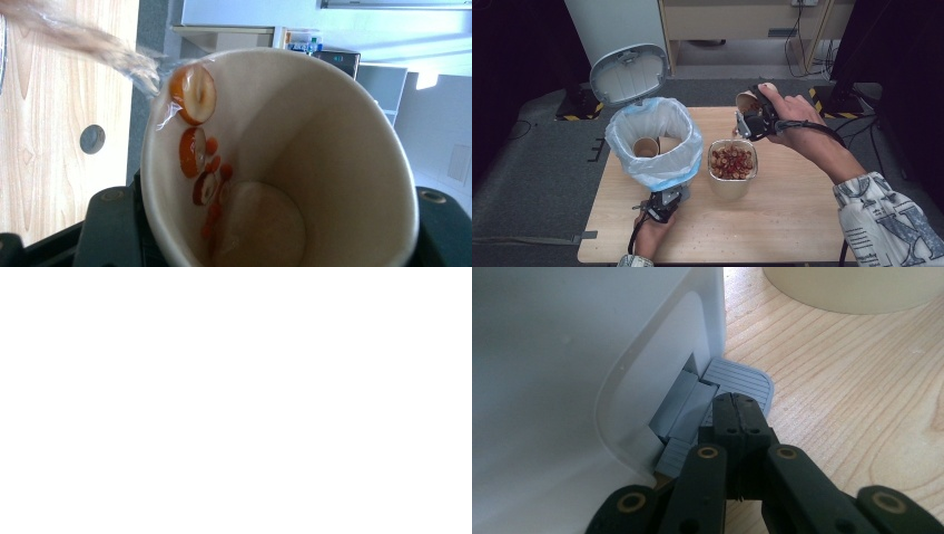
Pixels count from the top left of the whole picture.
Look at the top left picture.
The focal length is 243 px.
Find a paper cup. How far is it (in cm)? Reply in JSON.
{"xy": [333, 156], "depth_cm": 9.4}
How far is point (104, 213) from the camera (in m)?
0.063
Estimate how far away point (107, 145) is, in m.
0.433
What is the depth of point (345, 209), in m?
0.088
